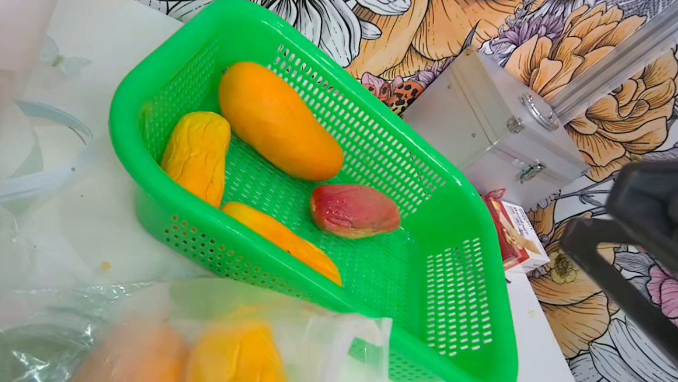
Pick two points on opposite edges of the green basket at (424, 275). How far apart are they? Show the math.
True size ≈ 38.7 cm
Opposite edges: (139, 63), (517, 370)
Apparent size = √((517 - 139)² + (370 - 63)²) = 487 px
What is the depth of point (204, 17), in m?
0.339
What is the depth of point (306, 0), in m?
0.483
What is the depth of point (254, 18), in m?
0.372
